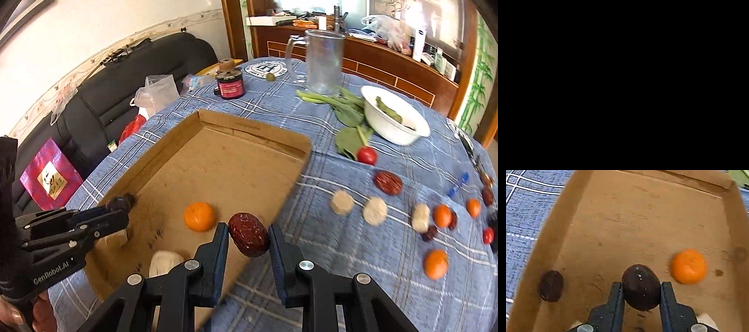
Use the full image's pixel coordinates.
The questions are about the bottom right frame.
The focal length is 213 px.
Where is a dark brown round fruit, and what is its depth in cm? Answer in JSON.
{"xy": [641, 287], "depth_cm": 11.2}
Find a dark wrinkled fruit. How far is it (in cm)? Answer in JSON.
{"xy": [551, 285], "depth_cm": 16.1}
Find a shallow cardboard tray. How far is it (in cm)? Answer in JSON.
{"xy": [650, 193], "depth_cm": 27.5}
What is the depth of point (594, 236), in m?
0.216
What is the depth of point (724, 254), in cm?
23.7
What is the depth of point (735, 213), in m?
0.262
